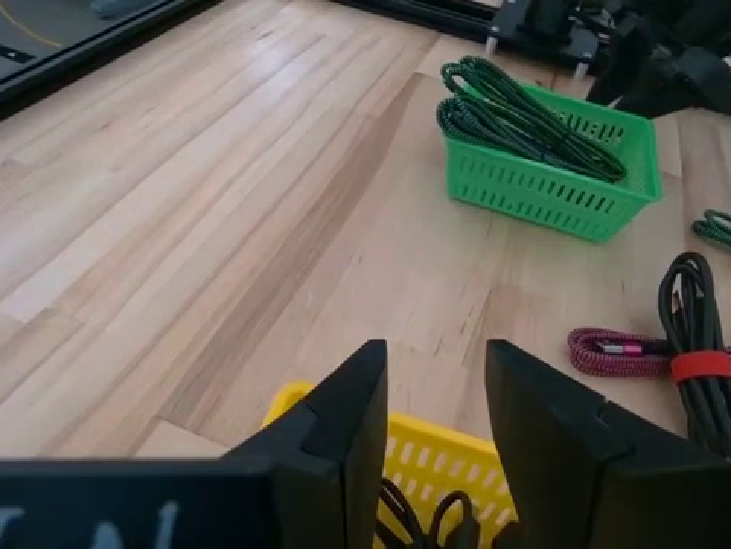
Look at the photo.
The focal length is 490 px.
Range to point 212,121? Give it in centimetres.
Approximately 41.7 centimetres
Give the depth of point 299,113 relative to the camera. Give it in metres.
Approximately 0.438 metres
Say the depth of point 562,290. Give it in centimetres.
Approximately 32.6 centimetres
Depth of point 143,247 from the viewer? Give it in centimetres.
Approximately 31.7 centimetres
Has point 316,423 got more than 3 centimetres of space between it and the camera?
Yes
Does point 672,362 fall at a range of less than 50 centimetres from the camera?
Yes
